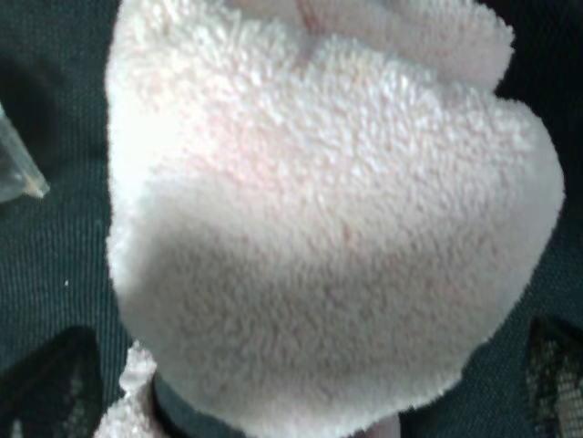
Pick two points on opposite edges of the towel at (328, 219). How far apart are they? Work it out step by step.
Actual size ≈ 9.0 cm
Opposite edges: (112, 219), (557, 219)
Size in pixels = 557 - 112 = 445 px
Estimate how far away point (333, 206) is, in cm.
8.8
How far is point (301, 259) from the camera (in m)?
0.09
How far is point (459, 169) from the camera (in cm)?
9.1
